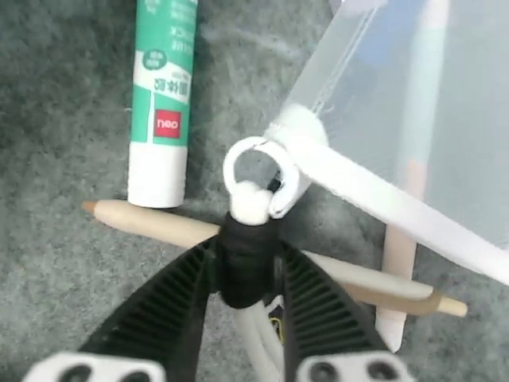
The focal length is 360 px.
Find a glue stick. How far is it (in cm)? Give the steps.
Position in the image: (163, 104)
Edges: (132, 101), (188, 104)
Apparent size = √((188 - 132)² + (104 - 101)²) = 56 px
Actual size ≈ 1.9 cm
Depth = focal length × actual size / apparent size = 360 × 1.9 / 56 = 12.2 cm
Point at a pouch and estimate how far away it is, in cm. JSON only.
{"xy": [413, 104], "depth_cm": 14.5}
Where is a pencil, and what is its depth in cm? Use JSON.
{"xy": [152, 222], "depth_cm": 13.5}
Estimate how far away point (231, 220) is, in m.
0.120
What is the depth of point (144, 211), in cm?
13.6
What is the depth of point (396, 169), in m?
0.147
